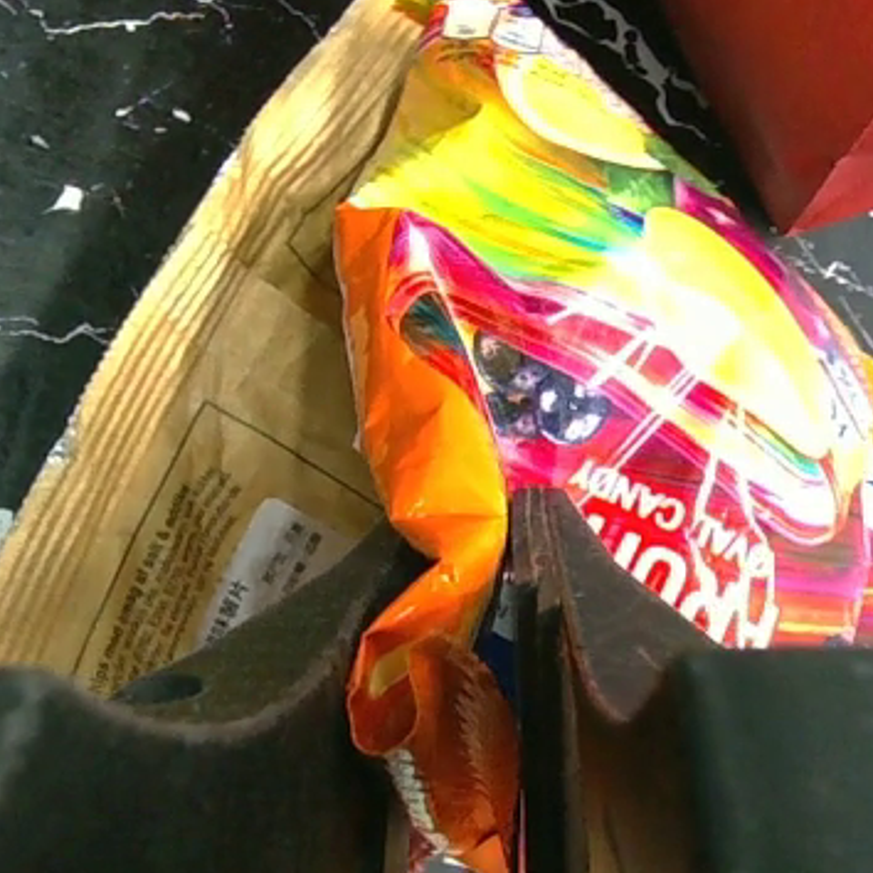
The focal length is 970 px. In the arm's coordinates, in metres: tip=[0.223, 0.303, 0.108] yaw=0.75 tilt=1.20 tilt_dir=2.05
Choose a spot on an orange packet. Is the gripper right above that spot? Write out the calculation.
Orange packet: pixel (418, 450)
Going straight down, the gripper lands at: (476, 503)
Gap right in the image ≈ -0.019 m
Gap up in the image ≈ 0.005 m
Image right, in the arm's axes = (cos(yaw), sin(yaw)) = (cos(0.75), sin(0.75)) = (0.732, 0.682)
Image up, in the arm's axes = (-sin(yaw), cos(yaw)) = (-0.682, 0.732)
Move = gap right * image right + gap up * image up = -0.019 * (0.732, 0.682) + 0.005 * (-0.682, 0.732) = (-0.017, -0.009) m
Target = tip + move = (0.223, 0.303) + (-0.017, -0.009) = (0.206, 0.294) m
Distance to move = sqrt((-0.017)^2 + (-0.009)^2) = 0.019 m
Lined up (within 0.02 m)? 0.019 < 0.02, so yes
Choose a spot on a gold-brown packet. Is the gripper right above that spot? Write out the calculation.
Gold-brown packet: pixel (181, 459)
Going straight down, the gripper lands at: (476, 503)
Gap right in the image ≈ -0.033 m
Gap up in the image ≈ 0.009 m
Image right, in the arm's axes = (cos(yaw), sin(yaw)) = (cos(0.75), sin(0.75)) = (0.732, 0.682)
Image up, in the arm's axes = (-sin(yaw), cos(yaw)) = (-0.682, 0.732)
Move = gap right * image right + gap up * image up = -0.033 * (0.732, 0.682) + 0.009 * (-0.682, 0.732) = (-0.030, -0.016) m
Target = tip + move = (0.223, 0.303) + (-0.030, -0.016) = (0.193, 0.287) m
Distance to move = sqrt((-0.030)^2 + (-0.016)^2) = 0.034 m
Lined up (within 0.02 m)? 0.034 >= 0.02, so no
